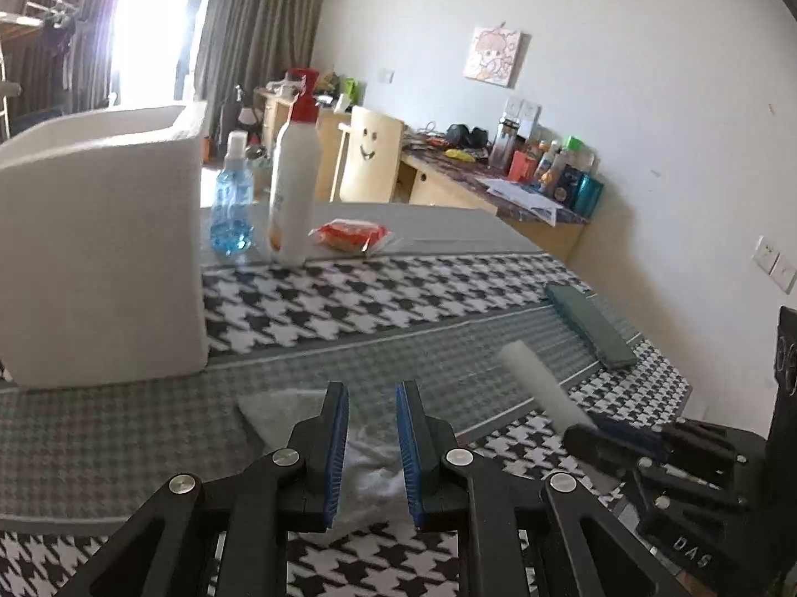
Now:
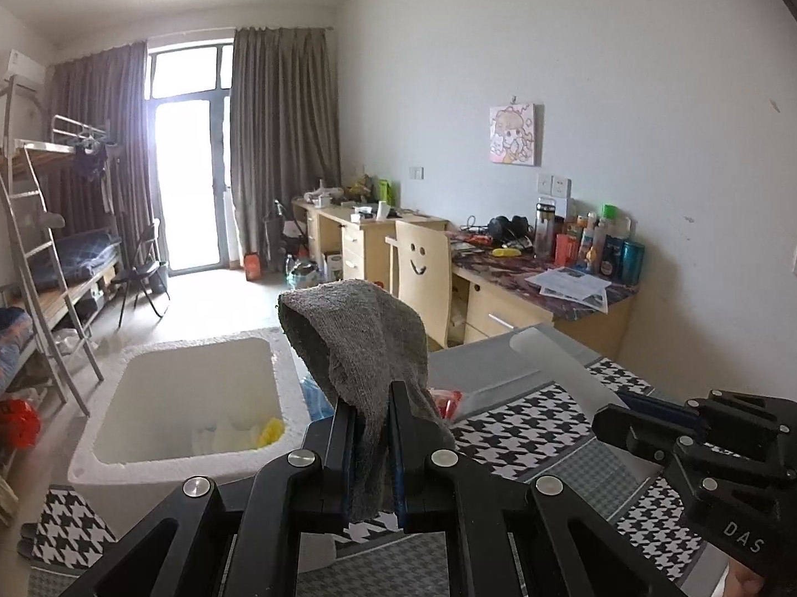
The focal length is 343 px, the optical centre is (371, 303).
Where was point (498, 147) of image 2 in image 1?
[474, 63]
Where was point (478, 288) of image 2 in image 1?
[424, 177]
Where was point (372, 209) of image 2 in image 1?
[332, 100]
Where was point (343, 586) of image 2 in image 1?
[208, 400]
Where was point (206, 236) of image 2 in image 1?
hidden
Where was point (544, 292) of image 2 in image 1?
[491, 191]
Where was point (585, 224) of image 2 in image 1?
[547, 149]
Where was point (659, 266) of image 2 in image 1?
[615, 207]
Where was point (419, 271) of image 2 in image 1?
[367, 156]
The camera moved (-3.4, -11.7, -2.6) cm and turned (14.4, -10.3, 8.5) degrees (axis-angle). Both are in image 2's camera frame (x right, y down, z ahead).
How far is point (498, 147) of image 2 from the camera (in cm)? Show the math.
Match in image 1: (474, 63)
Lens distortion: too large to triangulate
Depth: about 149.6 cm
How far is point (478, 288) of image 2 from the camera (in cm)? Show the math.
Match in image 1: (424, 177)
Lens distortion: too large to triangulate
Depth: about 105.0 cm
